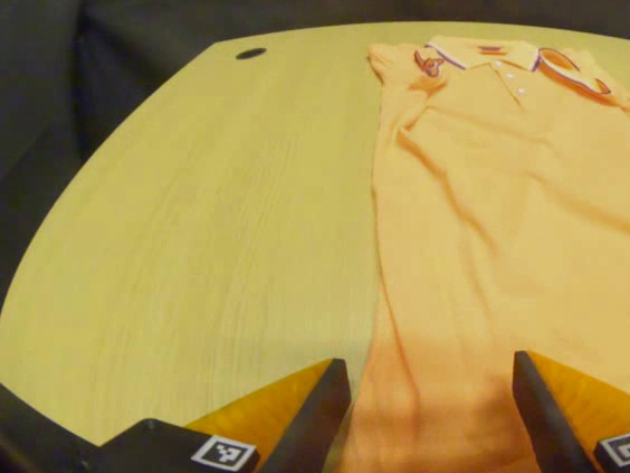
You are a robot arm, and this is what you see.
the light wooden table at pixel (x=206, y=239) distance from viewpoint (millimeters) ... 282
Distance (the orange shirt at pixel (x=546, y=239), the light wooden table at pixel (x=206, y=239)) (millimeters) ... 258
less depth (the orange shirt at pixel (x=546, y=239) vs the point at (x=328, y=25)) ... orange shirt at pixel (x=546, y=239)
